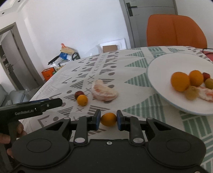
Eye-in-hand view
Of the two, the white plate at <158, 74> and the small orange fruit at <108, 119>, the one nearest the camera is the small orange fruit.
Pixel <127, 21> lies at roughly 1251 millimetres from the camera.
The distance from the camera to pixel <99, 19> is 1319 millimetres.
Pixel <125, 93> is at a depth of 212 millimetres.
With pixel <160, 28> set to zero depth, pixel <100, 25> sits at 896 millimetres.
The camera sees pixel <143, 85> at a depth of 215 millimetres.
The straight-line distance between the white plate at <158, 74> and the small orange fruit at <108, 119> is 146 millimetres.
The 3D distance between pixel <177, 24> and pixel <125, 93> comes to 685 millimetres.
